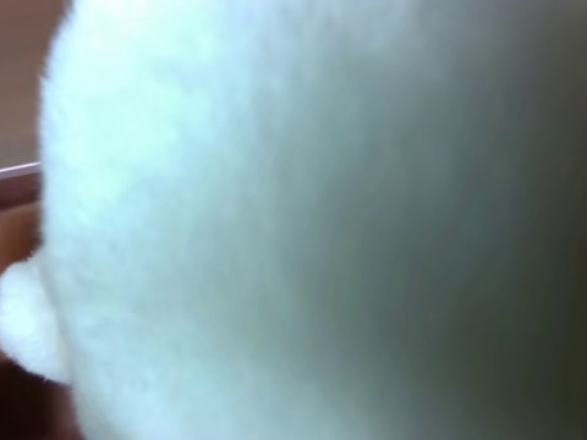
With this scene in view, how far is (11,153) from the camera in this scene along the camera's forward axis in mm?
360

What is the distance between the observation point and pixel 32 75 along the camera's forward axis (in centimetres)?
37.2

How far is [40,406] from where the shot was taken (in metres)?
0.314

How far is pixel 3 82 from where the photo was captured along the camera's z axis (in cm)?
37.6

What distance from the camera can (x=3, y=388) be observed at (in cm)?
30.5

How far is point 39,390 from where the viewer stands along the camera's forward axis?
316 millimetres

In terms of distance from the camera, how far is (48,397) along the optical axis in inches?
12.38

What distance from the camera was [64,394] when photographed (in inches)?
12.36
